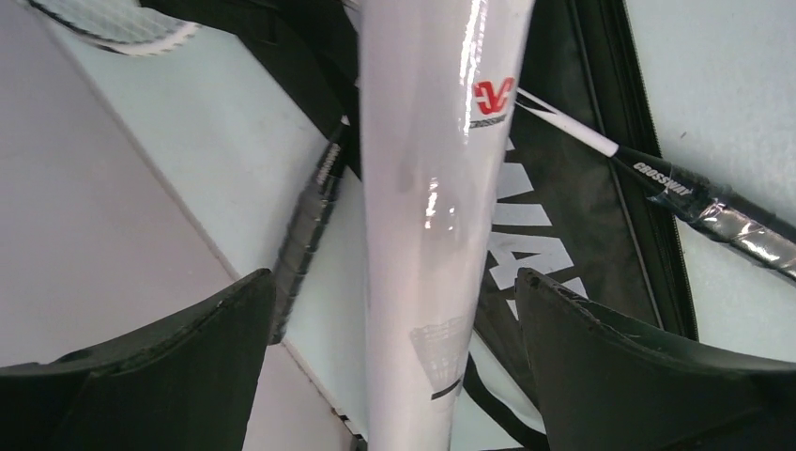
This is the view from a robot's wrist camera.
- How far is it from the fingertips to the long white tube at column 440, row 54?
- 7.9 centimeters
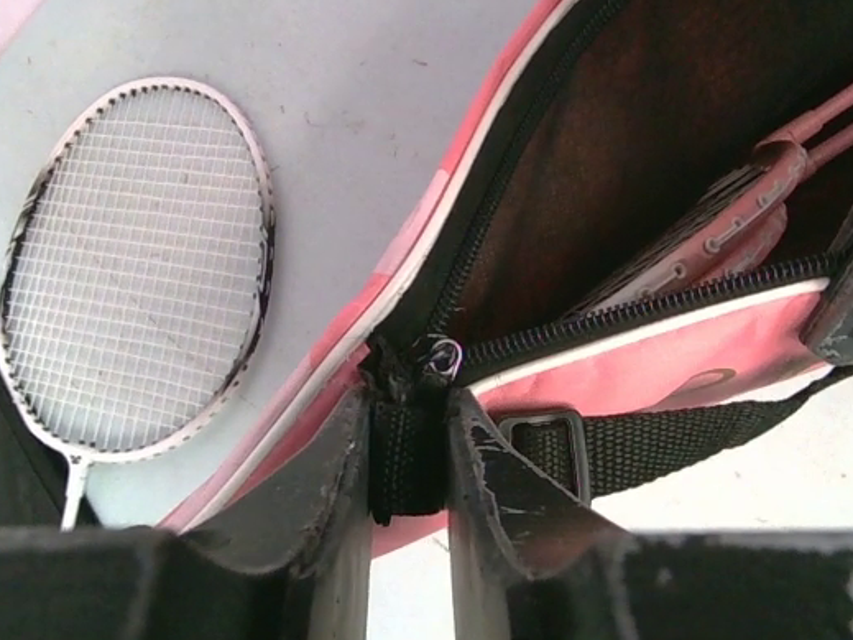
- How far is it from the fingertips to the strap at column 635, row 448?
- 5.4 centimeters
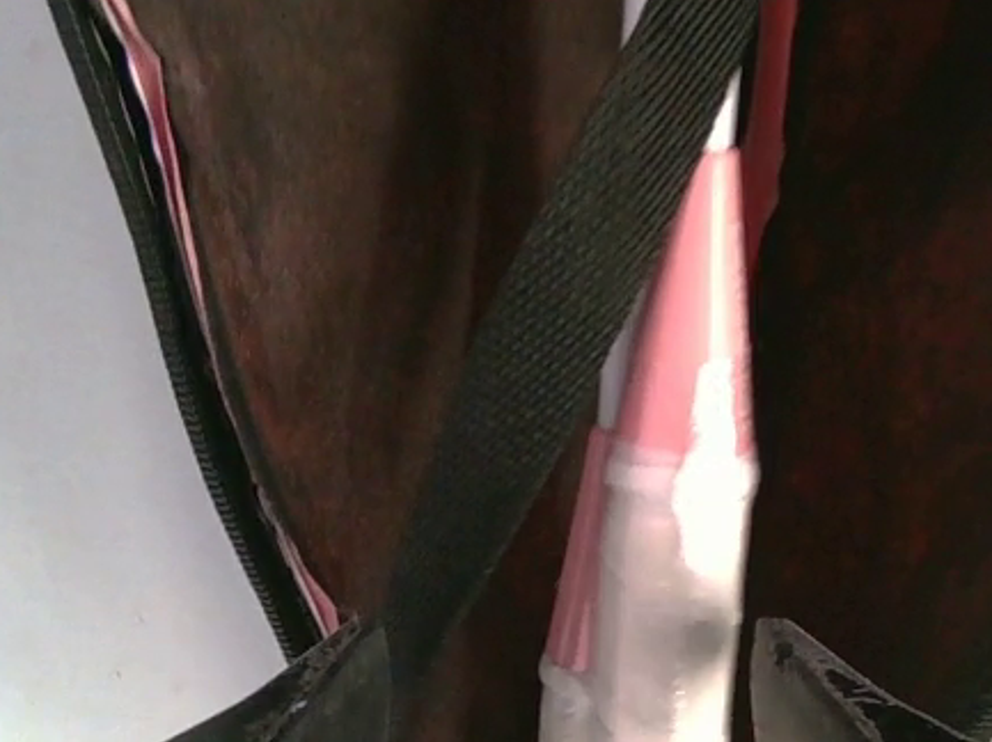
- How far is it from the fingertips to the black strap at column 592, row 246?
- 5.7 centimeters
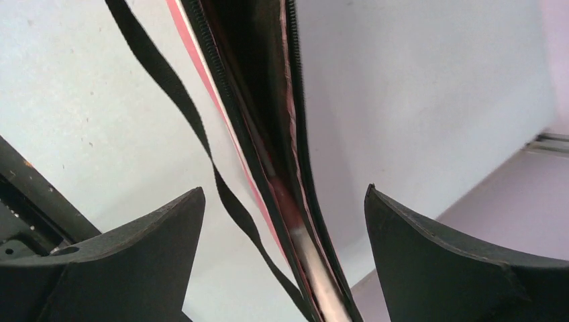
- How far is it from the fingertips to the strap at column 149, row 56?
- 24.1 centimeters
